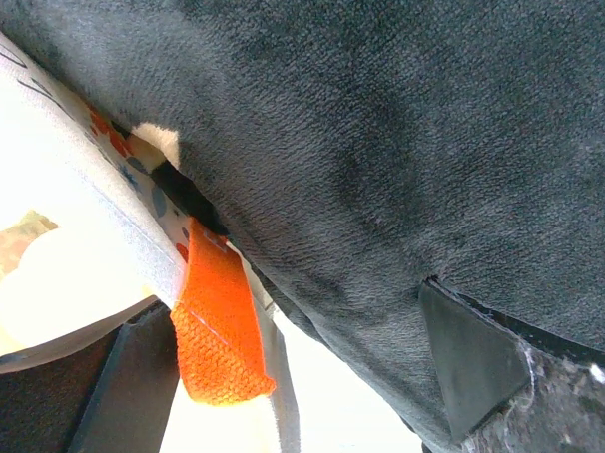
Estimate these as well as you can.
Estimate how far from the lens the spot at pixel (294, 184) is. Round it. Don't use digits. Fourteen centimetres.
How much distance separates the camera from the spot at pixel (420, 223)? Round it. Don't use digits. Thirteen centimetres.
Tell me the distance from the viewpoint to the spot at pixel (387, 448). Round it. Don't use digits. Forty-one centimetres.
